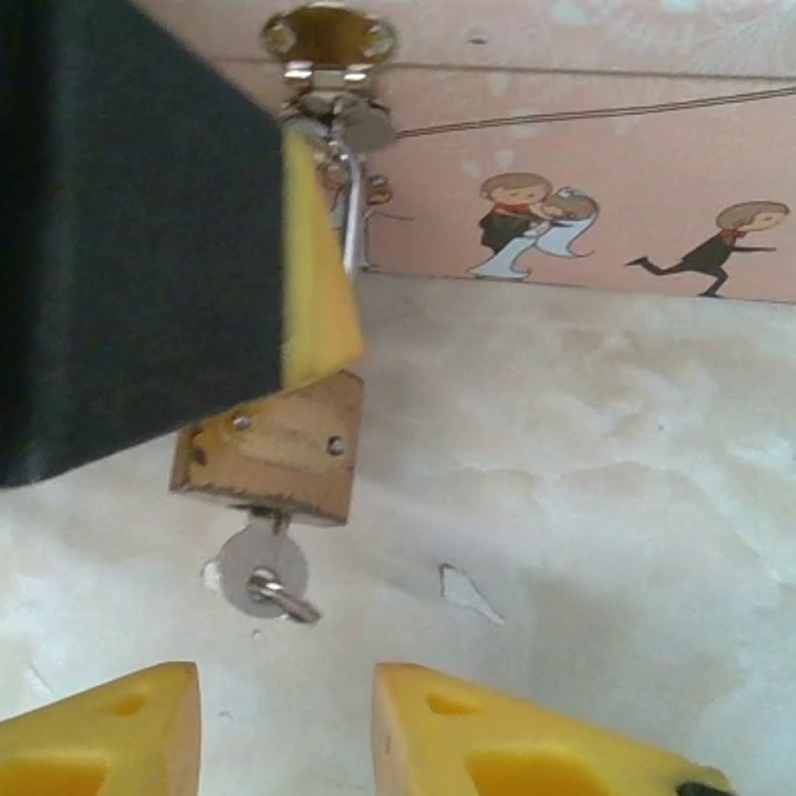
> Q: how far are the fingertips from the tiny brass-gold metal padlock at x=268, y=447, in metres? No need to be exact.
Approx. 0.04 m.
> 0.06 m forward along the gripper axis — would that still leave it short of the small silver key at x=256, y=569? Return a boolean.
False
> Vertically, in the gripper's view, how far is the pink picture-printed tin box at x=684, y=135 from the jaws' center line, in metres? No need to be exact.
Up 0.05 m.
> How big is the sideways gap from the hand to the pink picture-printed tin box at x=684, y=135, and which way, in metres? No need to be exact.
Right 0.07 m.
